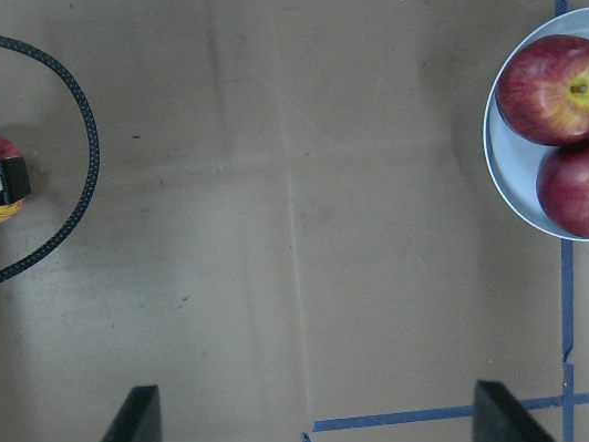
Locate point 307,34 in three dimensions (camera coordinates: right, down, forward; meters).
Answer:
(0.010, -0.149, 0.409)

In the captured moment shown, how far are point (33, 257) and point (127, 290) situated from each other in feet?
0.270

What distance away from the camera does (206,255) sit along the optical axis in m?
0.435

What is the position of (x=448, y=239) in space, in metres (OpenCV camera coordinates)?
(0.132, 0.016, 0.444)

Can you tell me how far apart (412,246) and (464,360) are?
0.379 feet

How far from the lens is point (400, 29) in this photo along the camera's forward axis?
1.354 feet

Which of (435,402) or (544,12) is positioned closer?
(544,12)

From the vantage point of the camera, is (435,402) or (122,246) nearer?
(122,246)

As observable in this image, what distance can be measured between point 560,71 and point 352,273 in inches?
8.53

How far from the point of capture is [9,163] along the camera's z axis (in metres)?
0.336

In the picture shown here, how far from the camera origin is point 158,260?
0.434m

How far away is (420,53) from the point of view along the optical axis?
0.417 metres

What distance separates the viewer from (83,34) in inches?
15.74

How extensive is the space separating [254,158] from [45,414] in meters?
0.293

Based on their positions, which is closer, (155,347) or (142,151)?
(142,151)

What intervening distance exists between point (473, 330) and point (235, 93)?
0.290 meters

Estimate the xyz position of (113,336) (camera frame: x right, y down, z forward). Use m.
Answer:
(-0.157, 0.100, 0.443)

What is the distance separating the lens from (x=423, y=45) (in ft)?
1.364

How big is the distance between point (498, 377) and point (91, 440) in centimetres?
36.9

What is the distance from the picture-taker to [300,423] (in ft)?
1.528

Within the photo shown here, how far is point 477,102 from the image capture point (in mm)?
425
